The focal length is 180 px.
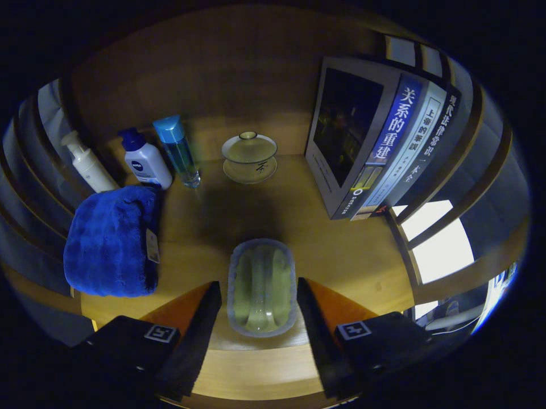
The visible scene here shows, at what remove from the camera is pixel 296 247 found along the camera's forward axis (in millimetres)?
218

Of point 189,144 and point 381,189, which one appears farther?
point 189,144

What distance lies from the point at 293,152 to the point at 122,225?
30.7 centimetres

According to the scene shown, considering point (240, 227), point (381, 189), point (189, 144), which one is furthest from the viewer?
point (189, 144)

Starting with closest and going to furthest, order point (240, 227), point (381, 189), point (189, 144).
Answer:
point (381, 189) < point (240, 227) < point (189, 144)

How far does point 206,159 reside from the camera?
0.316 meters

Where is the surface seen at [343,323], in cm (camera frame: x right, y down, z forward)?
(3.9, 7.2, 7.1)

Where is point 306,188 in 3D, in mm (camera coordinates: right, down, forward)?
(53, -29, 280)

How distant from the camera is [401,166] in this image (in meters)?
0.158

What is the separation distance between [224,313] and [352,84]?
1.013 feet

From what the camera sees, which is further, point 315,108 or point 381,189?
point 315,108

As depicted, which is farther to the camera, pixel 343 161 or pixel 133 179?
pixel 133 179

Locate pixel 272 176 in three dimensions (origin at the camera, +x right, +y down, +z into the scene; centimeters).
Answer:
(0.0, -5.1, 29.3)

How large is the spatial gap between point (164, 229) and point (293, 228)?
177 mm

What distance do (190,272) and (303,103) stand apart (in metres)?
0.319

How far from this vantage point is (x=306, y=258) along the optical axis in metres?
0.210

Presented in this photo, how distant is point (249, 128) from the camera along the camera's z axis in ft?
0.918

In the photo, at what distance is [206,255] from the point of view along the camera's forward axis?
0.203m

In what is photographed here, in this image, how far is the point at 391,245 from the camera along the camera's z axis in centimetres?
22.3

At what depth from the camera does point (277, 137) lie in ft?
0.994

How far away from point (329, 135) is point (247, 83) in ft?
0.493

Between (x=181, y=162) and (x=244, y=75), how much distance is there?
0.177 metres

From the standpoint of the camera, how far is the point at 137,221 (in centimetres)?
17.5
